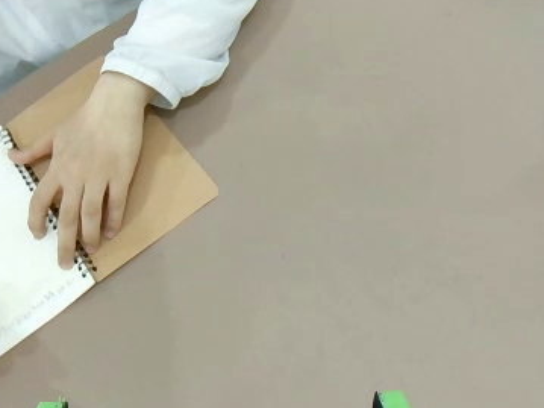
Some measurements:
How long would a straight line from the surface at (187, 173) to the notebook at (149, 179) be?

3.6 cm.

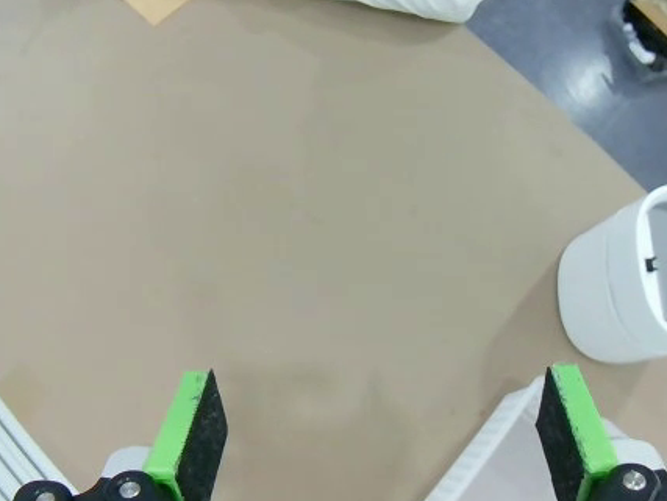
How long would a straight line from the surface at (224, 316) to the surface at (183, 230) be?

8.4 cm.

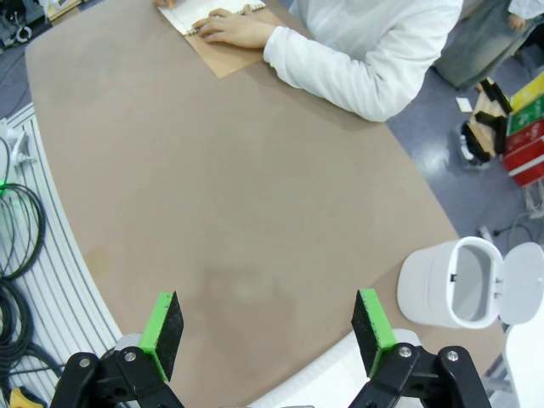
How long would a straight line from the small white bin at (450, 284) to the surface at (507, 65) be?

306.1 cm.

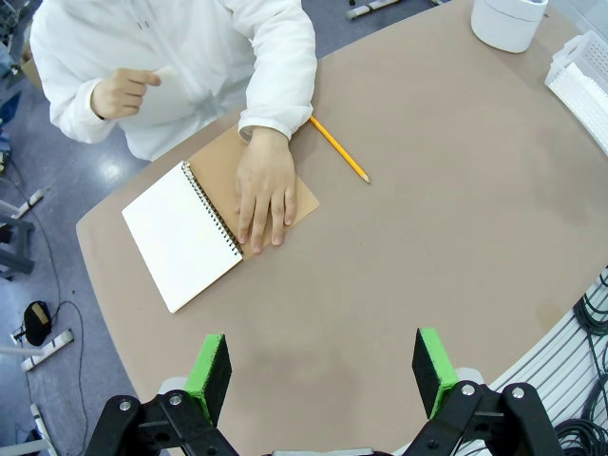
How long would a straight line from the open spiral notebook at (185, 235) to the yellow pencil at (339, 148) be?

27.3 cm.

